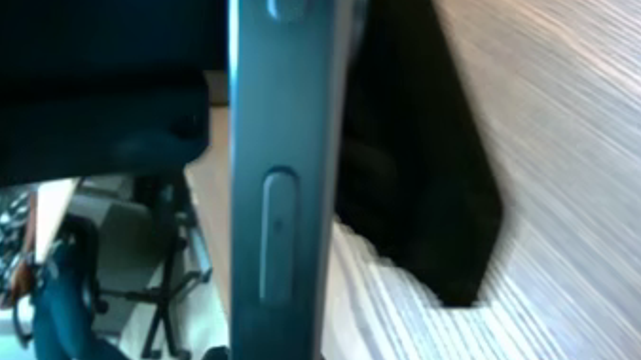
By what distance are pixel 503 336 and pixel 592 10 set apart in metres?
0.20

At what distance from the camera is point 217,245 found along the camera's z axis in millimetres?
715

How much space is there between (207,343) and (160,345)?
45.1 centimetres

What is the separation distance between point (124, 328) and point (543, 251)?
2883 mm

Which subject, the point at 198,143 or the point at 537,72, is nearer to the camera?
the point at 198,143

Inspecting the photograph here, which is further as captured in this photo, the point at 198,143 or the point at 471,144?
the point at 198,143

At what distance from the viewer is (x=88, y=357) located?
7.626ft

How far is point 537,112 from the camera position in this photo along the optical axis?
0.39 meters

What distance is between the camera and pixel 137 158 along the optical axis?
4.90 inches

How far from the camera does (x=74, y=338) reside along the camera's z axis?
2.31 metres

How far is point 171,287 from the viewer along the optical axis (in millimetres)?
2730

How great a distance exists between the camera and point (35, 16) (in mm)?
102

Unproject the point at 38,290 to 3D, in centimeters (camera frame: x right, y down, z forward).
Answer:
(-112.7, 44.4, 239.0)

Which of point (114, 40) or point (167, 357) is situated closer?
point (114, 40)

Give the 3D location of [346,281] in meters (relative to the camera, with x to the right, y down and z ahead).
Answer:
(0.020, 0.081, 0.505)

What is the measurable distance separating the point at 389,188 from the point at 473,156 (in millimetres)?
15

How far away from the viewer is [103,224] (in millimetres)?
2549

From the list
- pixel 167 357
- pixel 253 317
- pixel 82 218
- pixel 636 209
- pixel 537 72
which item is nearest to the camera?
pixel 253 317

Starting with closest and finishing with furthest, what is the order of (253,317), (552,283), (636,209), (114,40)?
1. (253,317)
2. (114,40)
3. (636,209)
4. (552,283)

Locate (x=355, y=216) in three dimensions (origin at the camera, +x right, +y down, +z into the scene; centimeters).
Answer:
(0.5, 0.6, 9.9)

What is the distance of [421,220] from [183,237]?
269.9 centimetres

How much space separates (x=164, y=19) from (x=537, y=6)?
34.9 cm

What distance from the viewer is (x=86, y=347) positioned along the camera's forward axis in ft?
7.62
